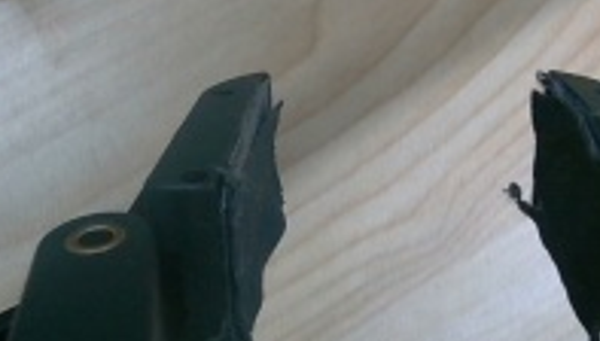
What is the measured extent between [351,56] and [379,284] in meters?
0.06

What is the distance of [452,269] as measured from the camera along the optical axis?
182mm

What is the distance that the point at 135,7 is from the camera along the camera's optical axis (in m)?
0.18

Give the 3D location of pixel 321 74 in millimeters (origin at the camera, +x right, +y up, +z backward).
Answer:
(6, 27, -184)

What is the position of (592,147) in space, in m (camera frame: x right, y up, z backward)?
(0.040, 0.003, -0.087)

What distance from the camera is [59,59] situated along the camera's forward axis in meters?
0.18

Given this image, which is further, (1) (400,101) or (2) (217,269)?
(1) (400,101)

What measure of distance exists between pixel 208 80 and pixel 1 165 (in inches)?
2.20

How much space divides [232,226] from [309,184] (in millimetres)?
98

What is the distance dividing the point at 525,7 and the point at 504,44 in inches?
0.55

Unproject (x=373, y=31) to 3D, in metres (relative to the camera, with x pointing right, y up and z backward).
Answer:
(0.021, 0.040, -0.187)

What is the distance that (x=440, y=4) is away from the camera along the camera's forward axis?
7.48 inches

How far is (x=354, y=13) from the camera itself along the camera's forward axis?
0.614ft

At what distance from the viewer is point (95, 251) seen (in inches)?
2.96

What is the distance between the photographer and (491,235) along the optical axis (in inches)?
7.23

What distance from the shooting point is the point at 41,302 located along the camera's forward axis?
68mm

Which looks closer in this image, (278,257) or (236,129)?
(236,129)

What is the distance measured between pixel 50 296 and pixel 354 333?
120mm

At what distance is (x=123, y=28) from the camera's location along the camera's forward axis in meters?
0.18

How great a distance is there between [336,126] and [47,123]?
7.5 centimetres

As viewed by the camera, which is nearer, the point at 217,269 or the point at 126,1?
the point at 217,269
